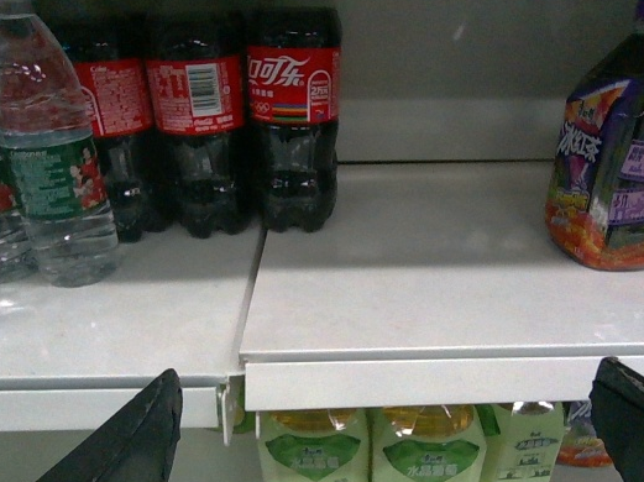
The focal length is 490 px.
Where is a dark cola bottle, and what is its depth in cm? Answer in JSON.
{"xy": [296, 26], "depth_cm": 38.3}
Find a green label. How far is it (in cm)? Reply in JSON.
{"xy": [59, 181], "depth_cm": 35.2}
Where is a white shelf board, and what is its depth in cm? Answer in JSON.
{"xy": [433, 294], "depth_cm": 37.1}
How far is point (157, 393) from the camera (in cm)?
8.8
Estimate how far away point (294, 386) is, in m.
0.304
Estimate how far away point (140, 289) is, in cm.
38.9
